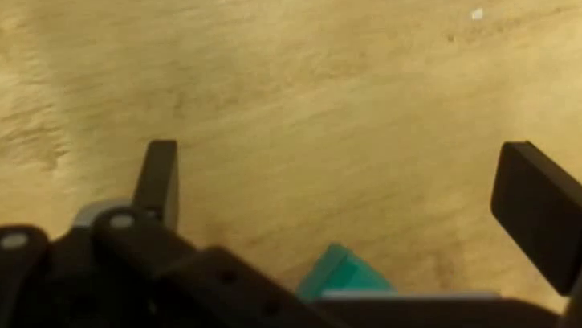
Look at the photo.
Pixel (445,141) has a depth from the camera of 24.3 cm.
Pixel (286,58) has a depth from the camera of 23.0 cm.
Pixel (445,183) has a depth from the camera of 24.5 cm.
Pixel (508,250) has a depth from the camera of 25.2 cm.
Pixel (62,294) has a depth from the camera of 10.9 cm.
